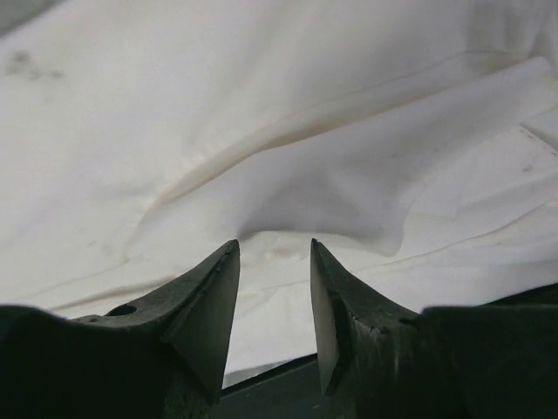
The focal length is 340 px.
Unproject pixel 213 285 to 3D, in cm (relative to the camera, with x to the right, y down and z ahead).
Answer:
(-2.1, 2.2, 9.9)

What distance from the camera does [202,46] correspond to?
157 mm

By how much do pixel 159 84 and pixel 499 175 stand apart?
18.7 centimetres

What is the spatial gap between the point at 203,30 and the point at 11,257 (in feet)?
0.618

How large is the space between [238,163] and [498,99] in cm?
13.2

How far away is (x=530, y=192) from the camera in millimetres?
195

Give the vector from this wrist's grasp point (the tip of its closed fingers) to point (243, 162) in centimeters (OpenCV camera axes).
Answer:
(-1.6, -4.1, 2.7)

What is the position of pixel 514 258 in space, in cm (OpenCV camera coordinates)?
(14.5, 3.2, 21.5)

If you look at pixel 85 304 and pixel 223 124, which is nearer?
pixel 223 124

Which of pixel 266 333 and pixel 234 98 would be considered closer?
pixel 234 98

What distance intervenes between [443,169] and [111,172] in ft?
0.595

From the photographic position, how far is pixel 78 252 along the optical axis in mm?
215

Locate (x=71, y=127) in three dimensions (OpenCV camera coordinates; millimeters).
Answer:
(-111, -42, 176)

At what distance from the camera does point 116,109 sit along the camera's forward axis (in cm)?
17.1

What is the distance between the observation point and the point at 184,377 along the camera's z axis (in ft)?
0.238

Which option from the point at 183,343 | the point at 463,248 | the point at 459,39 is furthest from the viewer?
the point at 463,248

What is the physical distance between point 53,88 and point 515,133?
235 mm

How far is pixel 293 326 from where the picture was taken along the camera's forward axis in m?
0.247

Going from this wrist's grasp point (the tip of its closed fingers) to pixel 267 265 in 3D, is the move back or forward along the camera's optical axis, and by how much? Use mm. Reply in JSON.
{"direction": "forward", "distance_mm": 70}

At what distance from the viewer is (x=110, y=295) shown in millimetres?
232

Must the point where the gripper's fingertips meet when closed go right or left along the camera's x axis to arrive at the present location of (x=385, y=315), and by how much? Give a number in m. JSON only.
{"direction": "right", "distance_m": 0.027}

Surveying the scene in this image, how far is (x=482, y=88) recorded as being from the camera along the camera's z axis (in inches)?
6.40

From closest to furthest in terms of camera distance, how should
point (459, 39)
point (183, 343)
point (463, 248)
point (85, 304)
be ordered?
point (183, 343), point (459, 39), point (463, 248), point (85, 304)

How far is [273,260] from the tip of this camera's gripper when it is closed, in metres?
0.069

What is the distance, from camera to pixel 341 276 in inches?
4.05

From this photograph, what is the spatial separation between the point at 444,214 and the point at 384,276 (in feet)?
0.180

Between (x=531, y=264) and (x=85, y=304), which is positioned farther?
(x=85, y=304)
